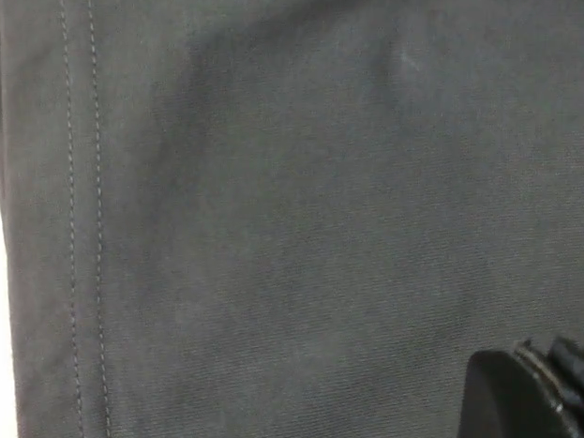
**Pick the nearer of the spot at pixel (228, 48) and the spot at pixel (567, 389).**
spot at pixel (567, 389)

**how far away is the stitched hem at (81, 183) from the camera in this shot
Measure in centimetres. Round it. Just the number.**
20

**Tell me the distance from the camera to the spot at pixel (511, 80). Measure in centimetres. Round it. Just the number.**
23

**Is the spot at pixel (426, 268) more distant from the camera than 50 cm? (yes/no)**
No

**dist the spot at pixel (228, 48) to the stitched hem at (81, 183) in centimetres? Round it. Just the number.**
5

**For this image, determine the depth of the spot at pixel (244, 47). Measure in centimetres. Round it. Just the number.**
21

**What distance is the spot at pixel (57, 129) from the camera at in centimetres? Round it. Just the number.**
20

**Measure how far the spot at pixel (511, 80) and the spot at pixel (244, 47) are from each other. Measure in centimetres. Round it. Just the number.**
7

